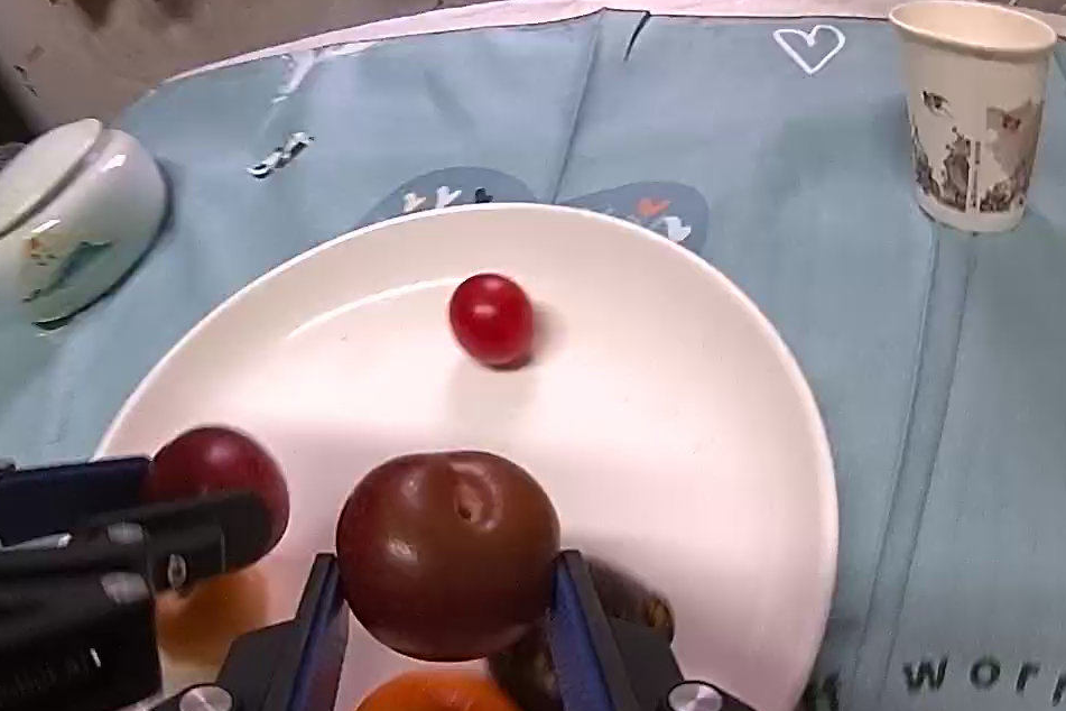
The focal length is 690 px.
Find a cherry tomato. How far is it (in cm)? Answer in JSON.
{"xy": [490, 311], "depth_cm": 23.1}
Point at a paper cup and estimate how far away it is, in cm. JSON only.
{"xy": [975, 63], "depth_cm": 16.6}
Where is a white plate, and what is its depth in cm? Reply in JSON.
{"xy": [664, 417], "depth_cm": 21.1}
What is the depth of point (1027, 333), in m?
0.182
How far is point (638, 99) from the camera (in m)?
0.322
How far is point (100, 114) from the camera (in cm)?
124.1
